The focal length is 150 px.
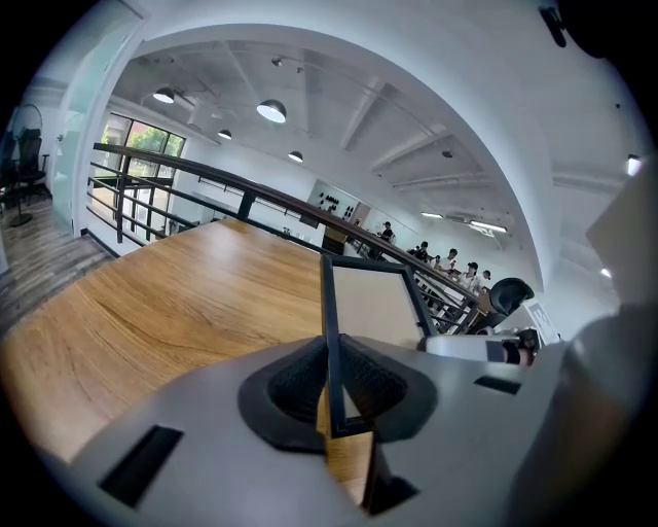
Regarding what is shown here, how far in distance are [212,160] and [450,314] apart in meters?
7.780

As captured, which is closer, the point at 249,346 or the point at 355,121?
the point at 249,346

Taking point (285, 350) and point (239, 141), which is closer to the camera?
point (285, 350)

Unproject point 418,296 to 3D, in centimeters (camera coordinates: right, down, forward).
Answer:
(9.8, 3.9, 15.2)

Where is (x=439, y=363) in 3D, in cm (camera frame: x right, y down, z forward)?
(5.4, 5.0, 5.8)

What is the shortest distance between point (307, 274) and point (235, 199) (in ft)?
19.811

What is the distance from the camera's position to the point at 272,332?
10.77 inches

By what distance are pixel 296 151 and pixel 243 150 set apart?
2.082m

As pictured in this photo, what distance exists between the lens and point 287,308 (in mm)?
358

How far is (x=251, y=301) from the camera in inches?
12.60

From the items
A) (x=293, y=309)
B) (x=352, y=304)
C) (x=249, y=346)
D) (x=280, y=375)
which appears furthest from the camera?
(x=293, y=309)

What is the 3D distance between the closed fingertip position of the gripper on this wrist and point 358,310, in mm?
38

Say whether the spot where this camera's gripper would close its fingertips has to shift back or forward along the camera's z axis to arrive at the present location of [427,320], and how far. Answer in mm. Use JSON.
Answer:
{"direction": "forward", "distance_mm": 28}

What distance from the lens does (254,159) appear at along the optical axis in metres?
4.749

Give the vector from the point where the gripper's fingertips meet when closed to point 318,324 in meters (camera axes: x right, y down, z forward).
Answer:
(-0.034, 0.099, 0.244)

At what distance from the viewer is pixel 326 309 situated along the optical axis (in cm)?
13.0

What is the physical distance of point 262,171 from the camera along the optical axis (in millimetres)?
4962

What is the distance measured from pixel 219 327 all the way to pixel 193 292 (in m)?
0.102

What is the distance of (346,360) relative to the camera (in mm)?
97

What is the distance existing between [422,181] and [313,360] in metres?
5.452

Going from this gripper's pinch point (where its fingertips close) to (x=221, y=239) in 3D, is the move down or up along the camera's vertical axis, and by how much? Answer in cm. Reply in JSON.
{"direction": "up", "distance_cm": 13.2}

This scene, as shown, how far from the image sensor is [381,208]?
5686 millimetres

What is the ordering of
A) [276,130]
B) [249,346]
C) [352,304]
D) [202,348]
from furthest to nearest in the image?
[276,130]
[249,346]
[202,348]
[352,304]

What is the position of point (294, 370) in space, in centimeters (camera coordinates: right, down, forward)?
(-1.8, 5.8, 7.1)

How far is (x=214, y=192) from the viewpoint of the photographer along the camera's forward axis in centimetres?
473.4

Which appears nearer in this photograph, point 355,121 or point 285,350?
point 285,350

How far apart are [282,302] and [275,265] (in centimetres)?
18.5
